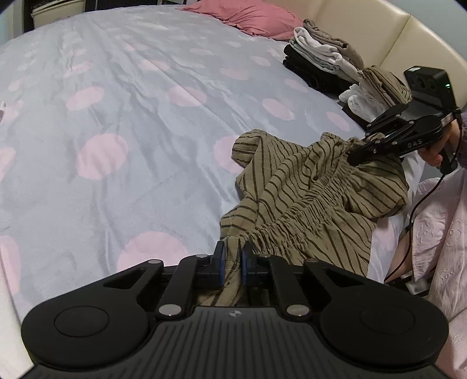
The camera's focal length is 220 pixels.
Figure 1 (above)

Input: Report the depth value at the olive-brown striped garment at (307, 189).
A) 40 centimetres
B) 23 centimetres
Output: B) 23 centimetres
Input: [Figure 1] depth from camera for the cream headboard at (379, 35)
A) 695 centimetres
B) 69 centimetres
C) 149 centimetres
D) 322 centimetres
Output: B) 69 centimetres
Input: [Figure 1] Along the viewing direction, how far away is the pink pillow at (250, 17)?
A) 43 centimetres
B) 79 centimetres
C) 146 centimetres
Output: B) 79 centimetres
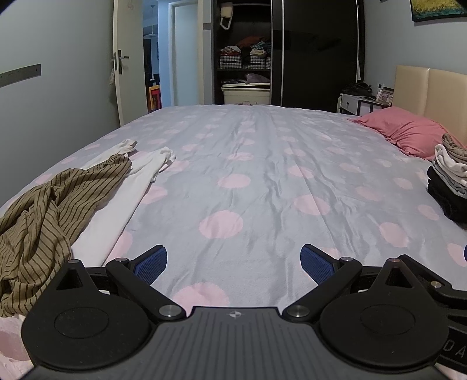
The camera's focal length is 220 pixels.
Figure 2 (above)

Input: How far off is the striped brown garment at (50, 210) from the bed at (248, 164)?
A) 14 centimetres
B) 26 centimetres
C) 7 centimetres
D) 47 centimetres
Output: D) 47 centimetres
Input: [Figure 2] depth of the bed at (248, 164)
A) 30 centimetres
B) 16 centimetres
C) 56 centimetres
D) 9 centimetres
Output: C) 56 centimetres
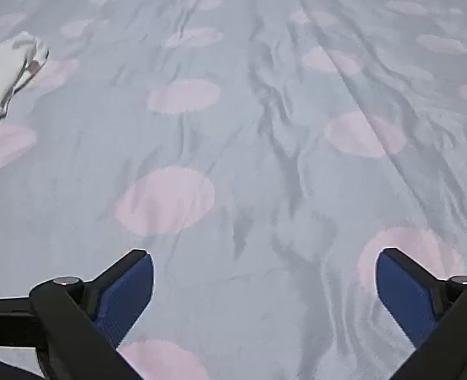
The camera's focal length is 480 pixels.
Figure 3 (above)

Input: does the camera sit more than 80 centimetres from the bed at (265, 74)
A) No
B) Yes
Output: A) No
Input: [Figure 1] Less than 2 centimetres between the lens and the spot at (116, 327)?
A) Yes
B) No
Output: B) No
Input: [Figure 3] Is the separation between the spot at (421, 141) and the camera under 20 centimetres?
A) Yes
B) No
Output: B) No
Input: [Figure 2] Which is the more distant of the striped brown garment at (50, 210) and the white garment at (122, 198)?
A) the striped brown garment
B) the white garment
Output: B) the white garment
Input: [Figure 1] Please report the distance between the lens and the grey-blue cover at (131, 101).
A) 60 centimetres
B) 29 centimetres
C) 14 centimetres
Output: B) 29 centimetres
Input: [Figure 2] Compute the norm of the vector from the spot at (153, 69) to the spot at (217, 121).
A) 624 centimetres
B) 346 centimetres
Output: B) 346 centimetres
